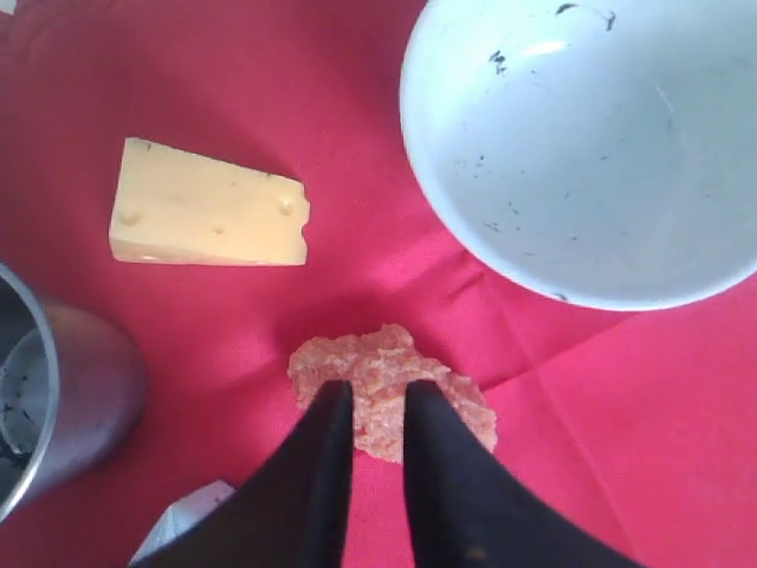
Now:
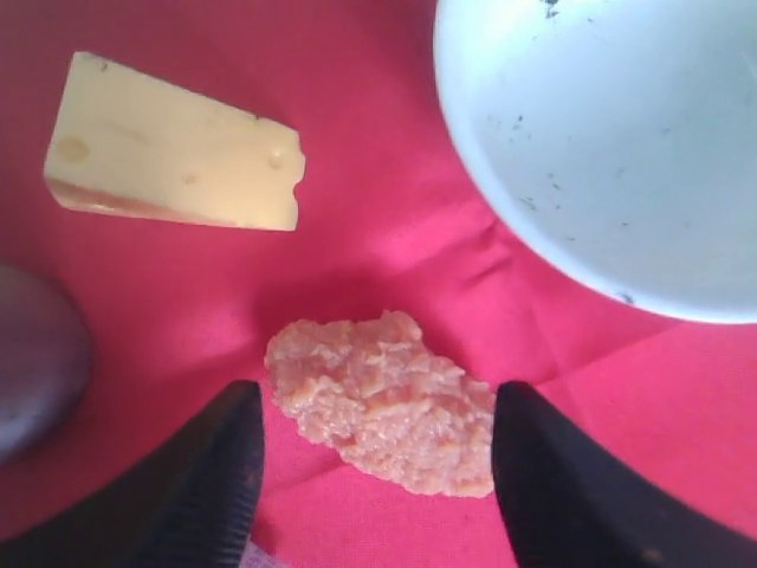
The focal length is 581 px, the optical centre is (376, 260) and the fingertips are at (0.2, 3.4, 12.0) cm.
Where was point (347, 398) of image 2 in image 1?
[355, 396]
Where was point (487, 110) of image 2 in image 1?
[454, 153]
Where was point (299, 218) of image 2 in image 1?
[308, 253]
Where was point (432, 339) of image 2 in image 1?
[422, 344]
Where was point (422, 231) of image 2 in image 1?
[409, 256]
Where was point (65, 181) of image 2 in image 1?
[125, 240]
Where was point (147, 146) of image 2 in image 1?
[185, 206]
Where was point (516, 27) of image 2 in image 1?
[471, 84]
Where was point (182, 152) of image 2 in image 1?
[213, 208]
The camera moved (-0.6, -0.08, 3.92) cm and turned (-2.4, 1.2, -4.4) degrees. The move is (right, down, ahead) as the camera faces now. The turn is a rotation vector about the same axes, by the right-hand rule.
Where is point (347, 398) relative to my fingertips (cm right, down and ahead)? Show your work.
Same point in image 1: (355, 396)
Lens distortion: small
Without the rotation = (355, 396) rotated by (2.4, -1.2, 4.4) degrees = (334, 368)
Disparity in y = 368 - 398 = -30 px
Pixels from centre = 368 - 260 = 108 px
Depth = (focal length · move down - pixels from centre · move ahead) / disparity = (581 · (-0.08) - 108 · 3.92) / (-30) = (-46.48 - 423.36) / (-30) = -469.84 / (-30) = 15.7 cm
Right of the camera = (x - centre x) · depth / focal length = (347 - 376) · 15.7 / 581 = -0.8 cm
Down from the camera = (y - centre y) · depth / focal length = (398 - 260) · 15.7 / 581 = 3.7 cm
From the fingertips = (right, down, depth) - fingertips = (-0.8, 3.7, 15.7) - (0.2, 3.4, 12.0) = (-1.0, 0.3, 3.7) cm
Would the fingertips close on that exact spot? no
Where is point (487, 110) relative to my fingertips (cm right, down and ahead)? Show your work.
Same point in image 1: (454, 153)
Lens distortion: small
Without the rotation = (454, 153) rotated by (2.4, -1.2, 4.4) degrees = (451, 134)
Disparity in x = 451 - 487 = -36 px
Pixels from centre = 451 - 376 = 75 px
Depth = (focal length · move right - pixels from centre · move ahead) / disparity = (581 · (-0.6) - 75 · 3.92) / (-36) = (-348.6 - 294) / (-36) = -642.6 / (-36) = 17.9 cm
Right of the camera = (x - centre x) · depth / focal length = (487 - 376) · 17.9 / 581 = 3.4 cm
Down from the camera = (y - centre y) · depth / focal length = (110 - 260) · 17.9 / 581 = -4.6 cm
From the fingertips = (right, down, depth) - fingertips = (3.4, -4.6, 17.9) - (0.2, 3.4, 12.0) = (3.2, -8.0, 5.9) cm
Would the fingertips close on that exact spot? no
